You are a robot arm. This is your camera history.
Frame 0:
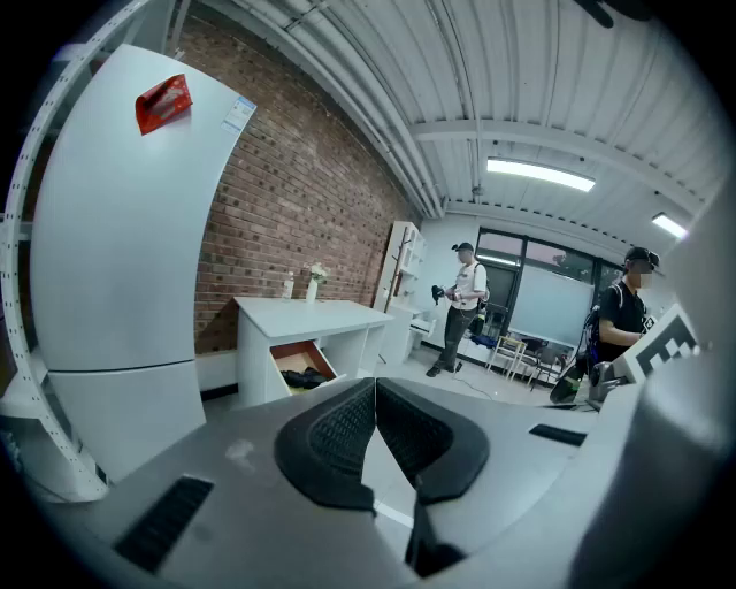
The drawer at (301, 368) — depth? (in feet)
2.8 feet, roughly.
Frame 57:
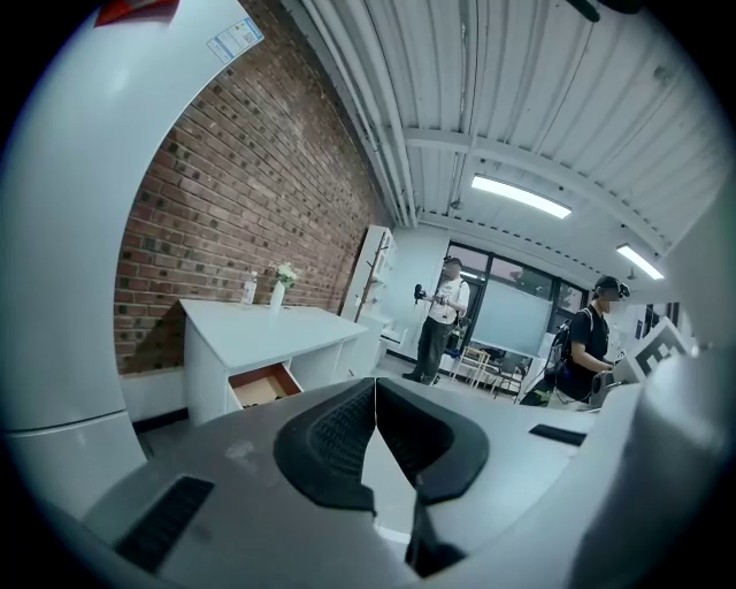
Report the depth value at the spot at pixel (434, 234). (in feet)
I'd estimate 10.6 feet.
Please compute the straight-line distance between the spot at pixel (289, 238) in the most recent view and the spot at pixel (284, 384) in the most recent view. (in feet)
They're about 3.1 feet apart.
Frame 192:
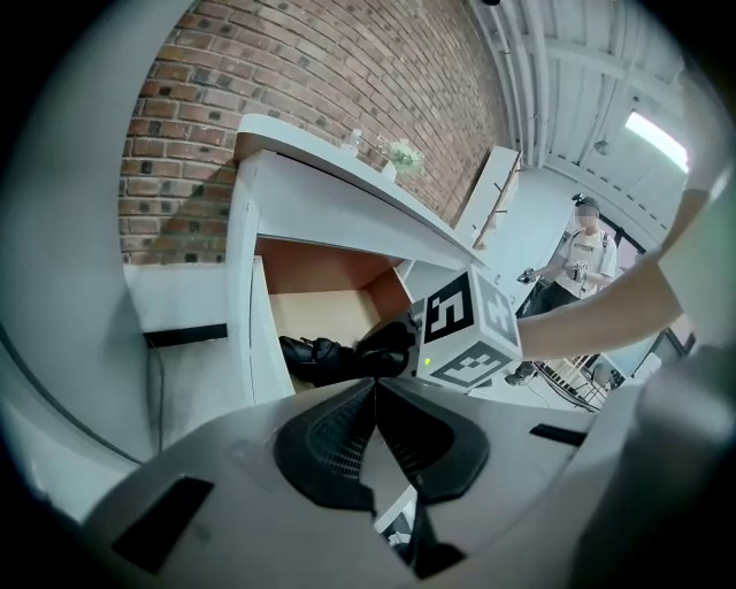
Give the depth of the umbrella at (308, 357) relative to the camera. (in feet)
0.7 feet from the camera.
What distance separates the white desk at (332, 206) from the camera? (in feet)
I'd say 0.6 feet.
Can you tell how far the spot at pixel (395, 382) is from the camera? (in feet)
Somewhere near 0.3 feet.
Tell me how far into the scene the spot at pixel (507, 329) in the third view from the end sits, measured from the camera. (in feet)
I'd say 9.0 feet.
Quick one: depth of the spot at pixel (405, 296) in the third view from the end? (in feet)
It's 9.4 feet away.
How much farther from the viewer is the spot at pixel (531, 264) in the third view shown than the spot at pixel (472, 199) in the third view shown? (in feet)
1.9 feet, approximately.
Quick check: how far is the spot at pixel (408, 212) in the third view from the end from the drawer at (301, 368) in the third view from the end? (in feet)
I get 9.1 feet.
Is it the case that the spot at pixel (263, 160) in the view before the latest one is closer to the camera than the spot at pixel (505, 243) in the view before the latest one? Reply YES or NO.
YES
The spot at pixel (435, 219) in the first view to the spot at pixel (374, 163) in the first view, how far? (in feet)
About 6.5 feet, straight-line.
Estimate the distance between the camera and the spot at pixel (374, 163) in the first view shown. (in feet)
About 5.5 feet.
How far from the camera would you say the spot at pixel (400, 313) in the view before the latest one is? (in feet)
Somewhere near 10.5 feet.
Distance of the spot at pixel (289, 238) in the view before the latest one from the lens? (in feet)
3.8 feet, roughly.
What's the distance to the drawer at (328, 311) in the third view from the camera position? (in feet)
Looks like 1.1 feet.
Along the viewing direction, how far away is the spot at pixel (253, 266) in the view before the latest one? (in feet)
Its depth is about 3.1 feet.
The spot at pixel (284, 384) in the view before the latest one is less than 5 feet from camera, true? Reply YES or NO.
YES
